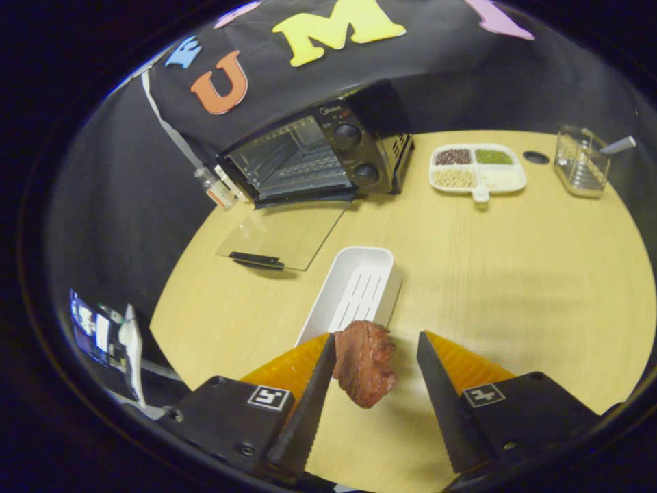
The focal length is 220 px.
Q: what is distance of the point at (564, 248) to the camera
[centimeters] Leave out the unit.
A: 14.3
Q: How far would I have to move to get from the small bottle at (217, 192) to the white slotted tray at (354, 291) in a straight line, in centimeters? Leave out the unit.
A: 60.5
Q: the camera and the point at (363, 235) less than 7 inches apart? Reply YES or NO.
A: NO
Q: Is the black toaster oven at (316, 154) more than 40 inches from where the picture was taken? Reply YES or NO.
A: NO
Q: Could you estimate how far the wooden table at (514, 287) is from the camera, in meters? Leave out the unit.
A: 0.159
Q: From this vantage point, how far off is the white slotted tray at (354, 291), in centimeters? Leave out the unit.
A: 24.8
